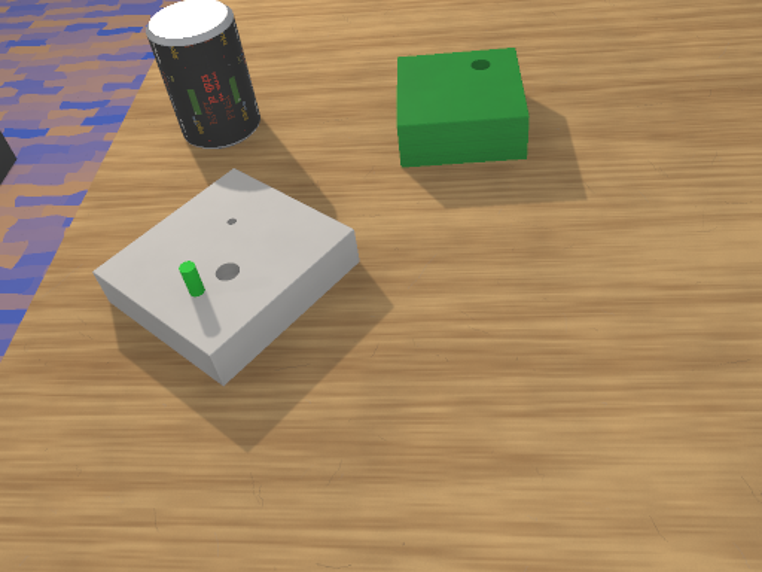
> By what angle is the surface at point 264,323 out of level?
90°.
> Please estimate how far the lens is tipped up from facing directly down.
43°.
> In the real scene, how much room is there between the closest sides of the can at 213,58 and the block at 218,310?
7.5 centimetres.
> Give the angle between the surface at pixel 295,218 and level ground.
0°.
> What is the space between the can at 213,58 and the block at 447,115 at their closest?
13.2 centimetres.
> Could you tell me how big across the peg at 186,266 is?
1.1 centimetres.
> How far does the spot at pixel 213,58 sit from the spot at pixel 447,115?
19.8 centimetres.
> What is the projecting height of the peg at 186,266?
2.4 centimetres.
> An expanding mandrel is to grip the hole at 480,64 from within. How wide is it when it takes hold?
1.7 centimetres.
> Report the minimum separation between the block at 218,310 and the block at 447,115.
10.4 centimetres.
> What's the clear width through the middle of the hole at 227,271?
1.7 centimetres.
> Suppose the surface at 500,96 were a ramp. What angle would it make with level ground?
0°.
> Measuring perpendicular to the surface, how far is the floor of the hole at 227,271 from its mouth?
1.2 centimetres.
